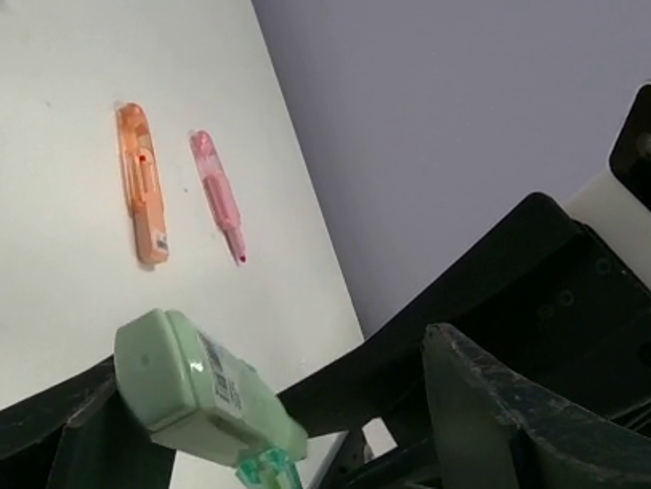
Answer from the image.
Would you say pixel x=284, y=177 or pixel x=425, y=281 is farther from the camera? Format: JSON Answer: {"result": "pixel x=425, y=281"}
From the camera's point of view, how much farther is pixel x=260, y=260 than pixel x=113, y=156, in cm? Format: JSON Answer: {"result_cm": 16.6}
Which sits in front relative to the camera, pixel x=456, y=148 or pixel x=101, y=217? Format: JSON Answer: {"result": "pixel x=101, y=217"}
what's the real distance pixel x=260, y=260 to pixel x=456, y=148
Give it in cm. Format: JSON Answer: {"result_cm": 33.3}
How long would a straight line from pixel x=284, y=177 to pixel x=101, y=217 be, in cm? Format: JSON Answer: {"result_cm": 33.5}
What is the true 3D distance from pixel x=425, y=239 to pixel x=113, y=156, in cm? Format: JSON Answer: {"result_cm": 49.0}
